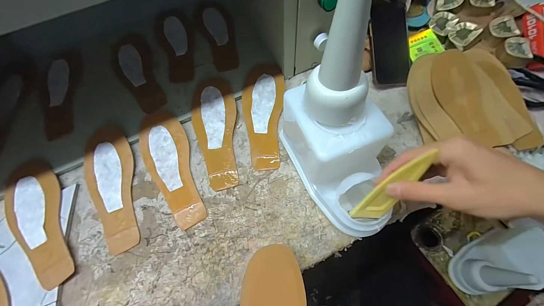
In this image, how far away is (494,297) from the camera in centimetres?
56.7

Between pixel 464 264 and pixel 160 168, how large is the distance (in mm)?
730

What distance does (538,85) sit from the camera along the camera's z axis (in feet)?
1.282

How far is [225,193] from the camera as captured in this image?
0.365 metres

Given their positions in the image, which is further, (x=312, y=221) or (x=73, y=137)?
(x=73, y=137)

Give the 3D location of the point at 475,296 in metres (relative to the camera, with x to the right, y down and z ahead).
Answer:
(0.513, 0.361, 0.580)

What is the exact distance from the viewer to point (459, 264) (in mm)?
580

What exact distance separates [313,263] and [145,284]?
23.3 centimetres

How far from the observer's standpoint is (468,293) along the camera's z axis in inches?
22.39

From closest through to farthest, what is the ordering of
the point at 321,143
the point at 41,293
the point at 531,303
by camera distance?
the point at 321,143 < the point at 41,293 < the point at 531,303

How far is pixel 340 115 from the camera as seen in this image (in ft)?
0.833

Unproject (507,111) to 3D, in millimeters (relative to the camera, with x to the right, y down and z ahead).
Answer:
(375, -67, 366)

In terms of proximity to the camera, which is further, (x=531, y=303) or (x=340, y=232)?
(x=531, y=303)

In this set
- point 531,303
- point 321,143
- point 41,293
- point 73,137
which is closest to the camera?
point 321,143

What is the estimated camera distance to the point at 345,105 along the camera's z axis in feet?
0.794

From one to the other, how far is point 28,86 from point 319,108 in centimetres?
56.6

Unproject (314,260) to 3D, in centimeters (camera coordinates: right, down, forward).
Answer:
(5.9, 14.9, 31.9)

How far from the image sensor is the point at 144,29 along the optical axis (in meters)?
0.485

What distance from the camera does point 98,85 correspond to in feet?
1.442

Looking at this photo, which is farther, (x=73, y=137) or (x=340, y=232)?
(x=73, y=137)

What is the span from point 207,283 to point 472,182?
0.328 m

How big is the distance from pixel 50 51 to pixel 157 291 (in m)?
0.515

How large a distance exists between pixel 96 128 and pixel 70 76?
0.148m
